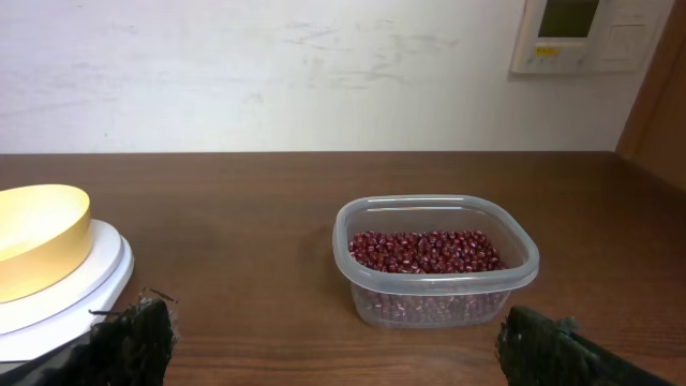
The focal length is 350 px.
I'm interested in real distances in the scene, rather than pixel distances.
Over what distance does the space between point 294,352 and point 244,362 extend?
0.038m

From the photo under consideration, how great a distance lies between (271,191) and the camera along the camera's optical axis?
0.496 m

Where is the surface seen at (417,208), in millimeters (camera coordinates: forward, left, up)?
(340, -75, -16)

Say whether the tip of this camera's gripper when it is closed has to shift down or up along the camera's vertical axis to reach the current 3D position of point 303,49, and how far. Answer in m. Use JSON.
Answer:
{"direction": "up", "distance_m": 0.258}

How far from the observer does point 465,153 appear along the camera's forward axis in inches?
24.88

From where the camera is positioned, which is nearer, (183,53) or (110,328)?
(110,328)

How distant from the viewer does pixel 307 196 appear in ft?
1.595

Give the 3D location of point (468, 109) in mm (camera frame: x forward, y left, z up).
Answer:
(605, -225, 144)

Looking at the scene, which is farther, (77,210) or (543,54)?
(543,54)

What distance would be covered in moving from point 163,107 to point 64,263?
1.189 ft

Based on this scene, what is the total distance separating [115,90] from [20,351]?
43.6 cm

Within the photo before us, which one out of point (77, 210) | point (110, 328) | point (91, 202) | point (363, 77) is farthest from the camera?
point (363, 77)

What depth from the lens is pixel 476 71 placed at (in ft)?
1.879

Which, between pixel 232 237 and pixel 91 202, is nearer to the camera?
pixel 232 237

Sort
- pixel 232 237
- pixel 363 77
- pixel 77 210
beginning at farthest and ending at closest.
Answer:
1. pixel 363 77
2. pixel 232 237
3. pixel 77 210

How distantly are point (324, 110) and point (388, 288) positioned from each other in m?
0.408

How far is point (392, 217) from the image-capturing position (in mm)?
340

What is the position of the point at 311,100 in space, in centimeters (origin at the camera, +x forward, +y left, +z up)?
(58.1, 4.8, 15.4)

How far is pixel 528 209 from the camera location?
469 millimetres

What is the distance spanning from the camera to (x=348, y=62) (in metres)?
0.555

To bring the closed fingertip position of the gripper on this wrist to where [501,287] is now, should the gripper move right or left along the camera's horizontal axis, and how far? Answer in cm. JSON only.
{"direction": "right", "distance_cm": 11.6}

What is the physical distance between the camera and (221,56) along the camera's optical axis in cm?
54.0

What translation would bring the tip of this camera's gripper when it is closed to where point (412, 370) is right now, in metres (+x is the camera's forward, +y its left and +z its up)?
(0.168, -0.055, -0.100)

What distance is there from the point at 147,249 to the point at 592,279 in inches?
18.57

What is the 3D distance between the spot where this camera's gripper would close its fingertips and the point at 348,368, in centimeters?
19.6

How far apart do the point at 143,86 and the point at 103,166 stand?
0.473 feet

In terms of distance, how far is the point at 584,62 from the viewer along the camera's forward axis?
56.8 centimetres
